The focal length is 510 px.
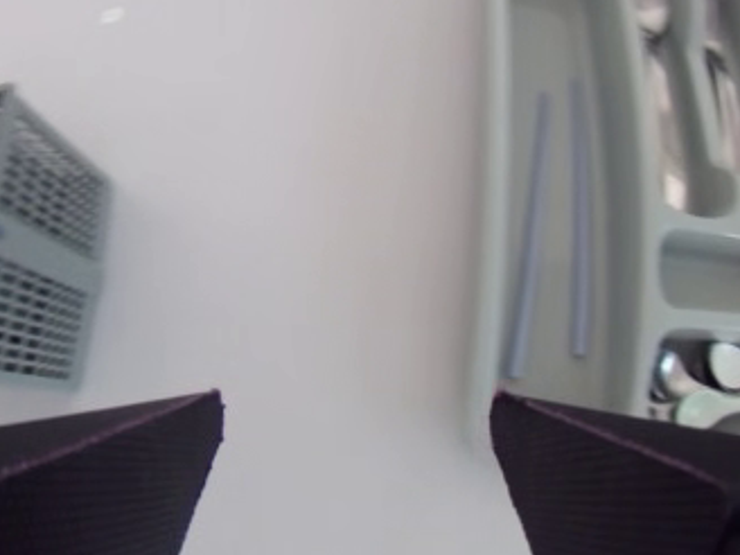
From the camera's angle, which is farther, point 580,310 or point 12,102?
point 580,310

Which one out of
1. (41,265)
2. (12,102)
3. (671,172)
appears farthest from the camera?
(671,172)

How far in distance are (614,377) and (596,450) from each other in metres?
0.204

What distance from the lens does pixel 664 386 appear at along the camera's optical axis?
0.758 feet

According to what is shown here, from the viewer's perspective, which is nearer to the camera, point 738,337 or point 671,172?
point 738,337

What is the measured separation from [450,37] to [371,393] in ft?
0.769

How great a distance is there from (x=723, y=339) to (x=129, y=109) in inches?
16.00

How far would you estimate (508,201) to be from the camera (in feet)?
0.930

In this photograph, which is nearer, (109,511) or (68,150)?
(109,511)

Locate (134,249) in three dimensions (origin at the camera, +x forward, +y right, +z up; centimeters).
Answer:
(29.6, -14.7, 1.7)

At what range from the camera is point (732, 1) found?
0.278 metres

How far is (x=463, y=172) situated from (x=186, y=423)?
238 millimetres

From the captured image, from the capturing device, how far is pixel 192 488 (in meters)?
0.092

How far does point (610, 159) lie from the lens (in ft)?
0.909

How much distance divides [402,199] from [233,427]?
0.159m

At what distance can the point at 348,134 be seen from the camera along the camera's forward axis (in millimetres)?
303

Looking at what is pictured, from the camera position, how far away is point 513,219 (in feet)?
0.921

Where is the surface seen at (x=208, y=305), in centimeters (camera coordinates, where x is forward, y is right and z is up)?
(28.4, -9.2, -1.6)

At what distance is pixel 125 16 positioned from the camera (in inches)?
13.70

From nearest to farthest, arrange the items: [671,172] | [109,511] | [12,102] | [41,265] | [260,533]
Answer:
[109,511], [12,102], [41,265], [260,533], [671,172]

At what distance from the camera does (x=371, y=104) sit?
307mm

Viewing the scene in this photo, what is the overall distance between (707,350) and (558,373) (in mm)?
89

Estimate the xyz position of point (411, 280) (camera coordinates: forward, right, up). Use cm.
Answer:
(27.8, 2.3, -0.2)
